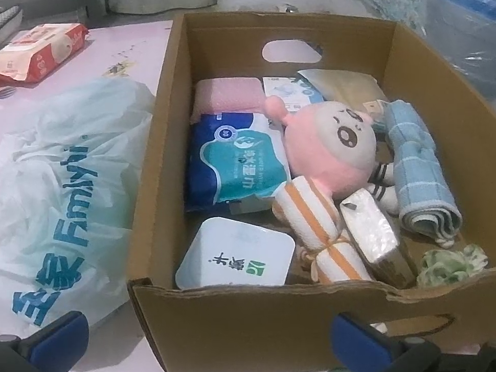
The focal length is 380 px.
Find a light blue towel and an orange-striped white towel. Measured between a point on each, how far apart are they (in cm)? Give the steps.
Light blue towel: pixel (428, 211), depth ≈ 30.2 cm
Orange-striped white towel: pixel (300, 206), depth ≈ 31.1 cm
Difference in the image plane ≈ 12.0 cm
Depth difference = 31.1 − 30.2 = 0.9 cm
Straight-line distance = √(difference in the image plane² + depth difference²) = √(12.0² + 0.9²) = 12.0 cm
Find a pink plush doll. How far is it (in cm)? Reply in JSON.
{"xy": [329, 141], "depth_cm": 32.3}
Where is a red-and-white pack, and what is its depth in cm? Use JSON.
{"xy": [39, 49], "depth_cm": 57.6}
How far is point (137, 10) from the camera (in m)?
2.122
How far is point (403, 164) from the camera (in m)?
0.339
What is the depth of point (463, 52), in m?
0.583
